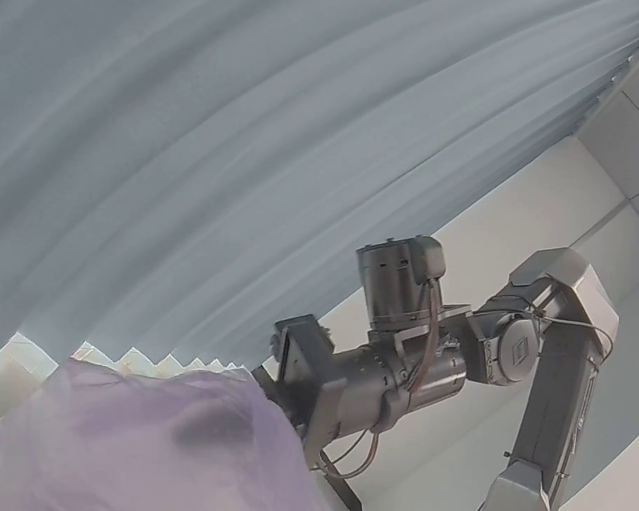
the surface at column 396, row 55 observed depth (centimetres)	66.2
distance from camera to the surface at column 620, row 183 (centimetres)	199.5
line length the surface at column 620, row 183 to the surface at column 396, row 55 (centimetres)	220.3
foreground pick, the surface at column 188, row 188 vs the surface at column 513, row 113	surface at column 188, row 188
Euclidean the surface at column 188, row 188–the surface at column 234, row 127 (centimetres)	13.3
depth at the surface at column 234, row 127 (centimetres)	56.4
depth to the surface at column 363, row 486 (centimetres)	183.1
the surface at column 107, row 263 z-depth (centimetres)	59.9
